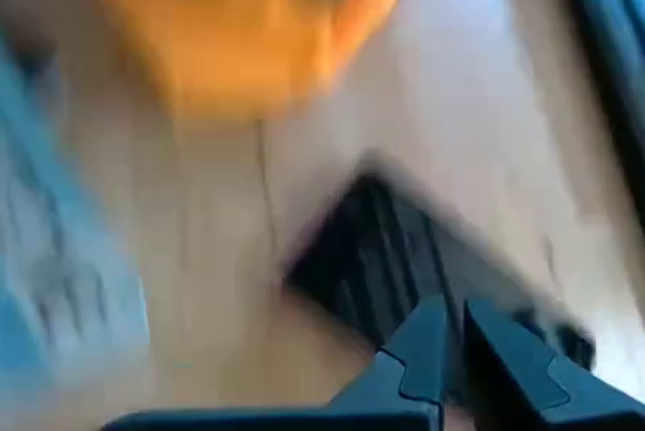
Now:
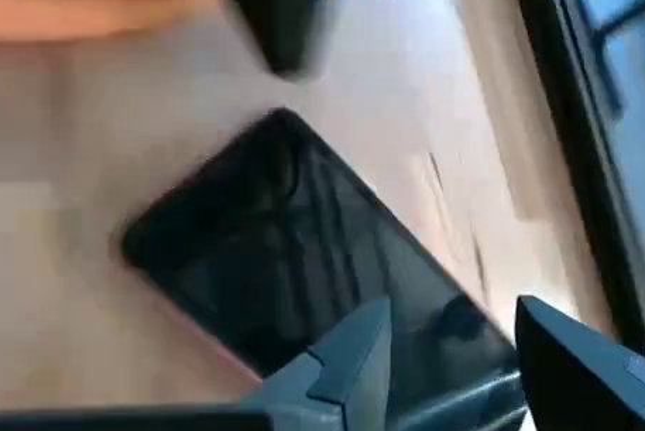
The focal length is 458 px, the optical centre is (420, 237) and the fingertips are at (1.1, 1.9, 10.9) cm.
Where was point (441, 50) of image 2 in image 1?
[504, 76]
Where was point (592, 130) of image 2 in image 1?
out of view
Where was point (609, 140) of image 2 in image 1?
out of view
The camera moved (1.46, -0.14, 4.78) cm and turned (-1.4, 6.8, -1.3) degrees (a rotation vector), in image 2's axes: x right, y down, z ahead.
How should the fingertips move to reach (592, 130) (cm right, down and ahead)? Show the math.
In image 1: out of view, so can't triangulate
Depth by eye ≈ 25.4 cm
Right of the camera = (x - centre x) × depth / focal length = (592 - 420) × 25.4 / 458 = 9.5 cm
Down from the camera = (y - centre y) × depth / focal length = (130 - 237) × 25.4 / 458 = -5.9 cm
From the fingertips = (right, down, depth) - fingertips = (9.5, -5.9, 25.4) - (1.1, 1.9, 10.9) = (8.4, -7.8, 14.5) cm
Between the fingers? no
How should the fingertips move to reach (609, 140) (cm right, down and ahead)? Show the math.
In image 1: out of view, so can't triangulate
Depth by eye ≈ 26.3 cm
Right of the camera = (x - centre x) × depth / focal length = (609 - 420) × 26.3 / 458 = 10.9 cm
Down from the camera = (y - centre y) × depth / focal length = (140 - 237) × 26.3 / 458 = -5.6 cm
From the fingertips = (right, down, depth) - fingertips = (10.9, -5.6, 26.3) - (1.1, 1.9, 10.9) = (9.8, -7.5, 15.4) cm
Between the fingers? no
